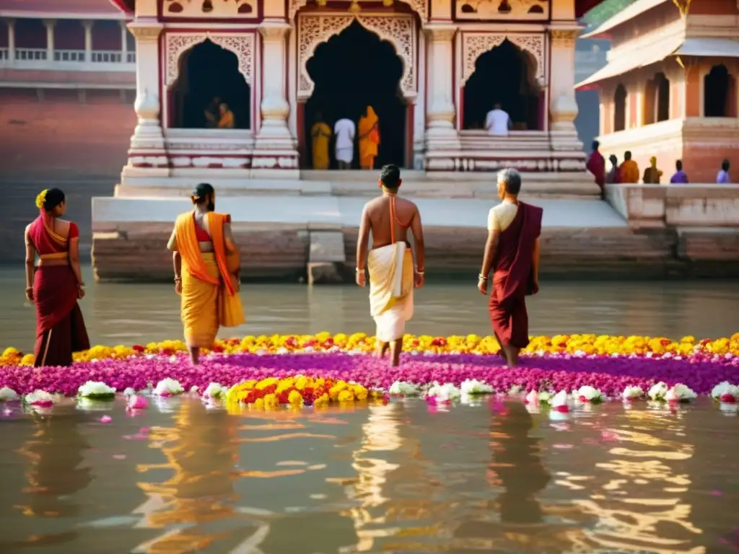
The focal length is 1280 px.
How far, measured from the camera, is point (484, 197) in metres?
21.6

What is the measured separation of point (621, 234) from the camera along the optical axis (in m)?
20.0

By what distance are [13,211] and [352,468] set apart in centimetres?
2591

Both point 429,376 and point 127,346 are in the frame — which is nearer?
point 429,376

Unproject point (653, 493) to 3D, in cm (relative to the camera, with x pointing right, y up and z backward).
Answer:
(119, -90, -535)

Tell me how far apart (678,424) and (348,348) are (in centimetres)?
374

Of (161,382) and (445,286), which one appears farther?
(445,286)

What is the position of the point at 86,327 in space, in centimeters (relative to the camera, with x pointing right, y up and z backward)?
(-281, -50, -1273)

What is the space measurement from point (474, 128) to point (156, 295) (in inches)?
377

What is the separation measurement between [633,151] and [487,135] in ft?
40.0

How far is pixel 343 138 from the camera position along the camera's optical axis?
2330 cm

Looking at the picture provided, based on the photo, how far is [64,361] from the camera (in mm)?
8805

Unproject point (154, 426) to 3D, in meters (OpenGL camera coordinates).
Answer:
(-1.16, -0.81, -6.90)

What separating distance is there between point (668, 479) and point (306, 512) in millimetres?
1666

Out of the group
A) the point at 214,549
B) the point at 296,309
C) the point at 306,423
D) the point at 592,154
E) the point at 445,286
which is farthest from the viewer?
the point at 592,154

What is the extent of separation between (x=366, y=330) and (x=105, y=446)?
6.21 metres

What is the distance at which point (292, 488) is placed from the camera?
541 cm

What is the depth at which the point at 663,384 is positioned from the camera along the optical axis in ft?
26.1

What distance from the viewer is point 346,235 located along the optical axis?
19172 millimetres

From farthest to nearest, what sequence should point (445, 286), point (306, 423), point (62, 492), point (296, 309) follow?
1. point (445, 286)
2. point (296, 309)
3. point (306, 423)
4. point (62, 492)

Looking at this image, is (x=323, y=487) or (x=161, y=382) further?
(x=161, y=382)

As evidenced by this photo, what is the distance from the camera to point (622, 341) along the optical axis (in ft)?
34.4

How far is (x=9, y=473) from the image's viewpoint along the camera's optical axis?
5.71m
